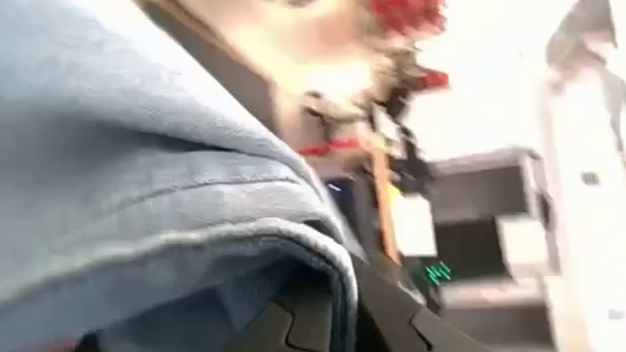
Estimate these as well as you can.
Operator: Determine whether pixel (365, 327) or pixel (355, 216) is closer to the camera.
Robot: Pixel (365, 327).
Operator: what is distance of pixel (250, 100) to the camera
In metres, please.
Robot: 2.960 metres.
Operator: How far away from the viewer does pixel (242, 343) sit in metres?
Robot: 0.059 metres.
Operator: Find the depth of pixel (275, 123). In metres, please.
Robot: 3.279 metres.
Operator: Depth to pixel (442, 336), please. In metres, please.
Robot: 0.063 metres.
